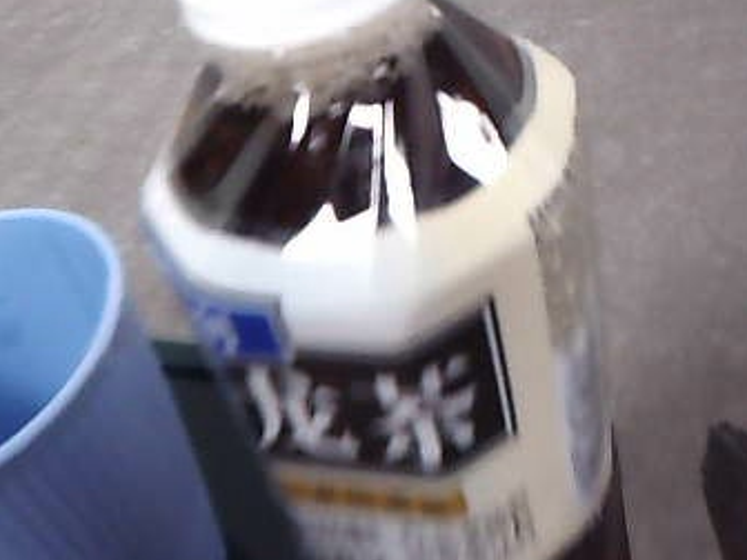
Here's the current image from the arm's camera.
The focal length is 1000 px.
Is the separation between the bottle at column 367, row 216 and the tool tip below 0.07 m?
yes
